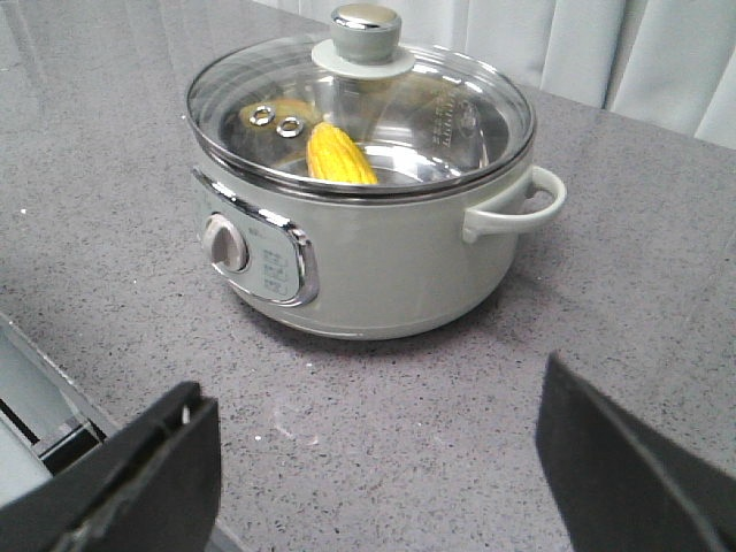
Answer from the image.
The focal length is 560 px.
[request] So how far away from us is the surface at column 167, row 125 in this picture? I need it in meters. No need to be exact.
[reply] Approx. 0.66 meters.
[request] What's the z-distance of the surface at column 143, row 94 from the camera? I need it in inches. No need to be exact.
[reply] Approx. 28 inches.
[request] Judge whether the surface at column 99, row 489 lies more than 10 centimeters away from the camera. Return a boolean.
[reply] False
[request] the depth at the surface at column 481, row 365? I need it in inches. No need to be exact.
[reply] Approx. 16 inches.
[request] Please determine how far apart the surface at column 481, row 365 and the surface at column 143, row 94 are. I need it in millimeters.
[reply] Approx. 558 millimeters.
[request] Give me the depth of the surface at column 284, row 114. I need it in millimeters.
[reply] Approx. 463 millimeters.
